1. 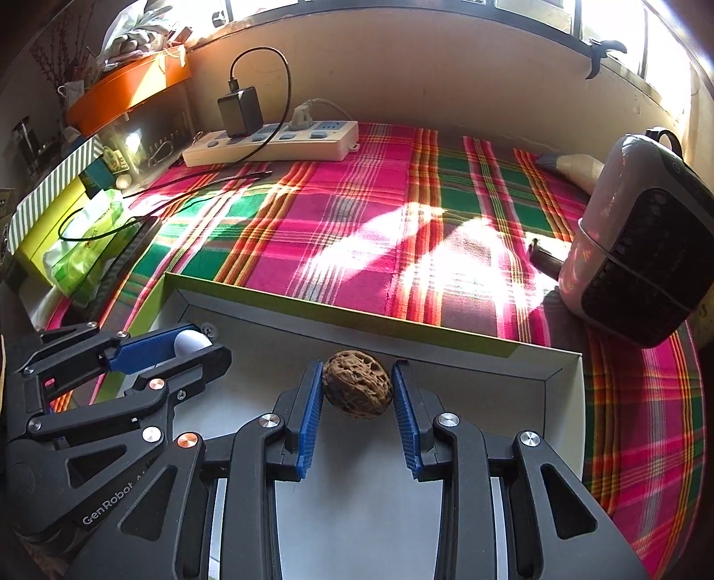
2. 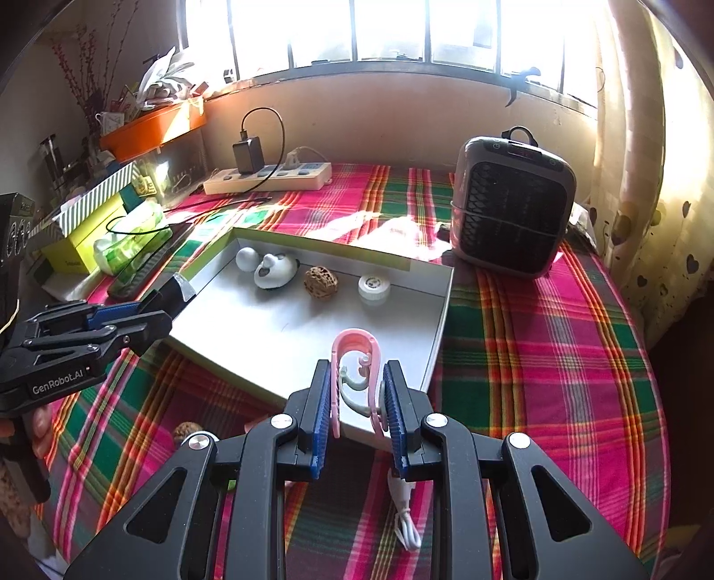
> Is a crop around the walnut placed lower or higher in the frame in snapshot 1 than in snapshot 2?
lower
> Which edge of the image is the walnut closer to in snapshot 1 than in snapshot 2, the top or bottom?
bottom
